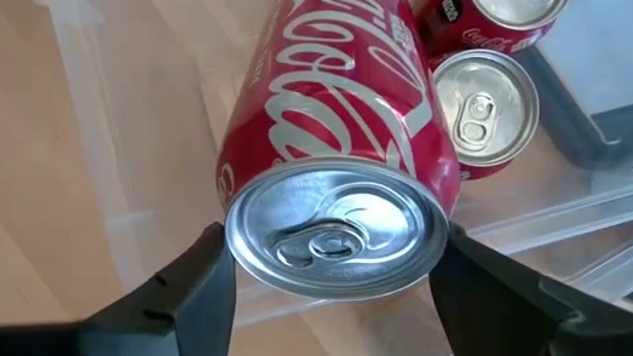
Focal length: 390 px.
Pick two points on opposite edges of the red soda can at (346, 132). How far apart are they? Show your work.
Actual size: about 5.8 cm
Edge pixels: (226, 132), (447, 132)
Apparent size = 447 - 226 = 221 px
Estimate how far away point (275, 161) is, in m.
0.090
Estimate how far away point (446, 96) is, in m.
0.185
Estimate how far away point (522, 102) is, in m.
0.183
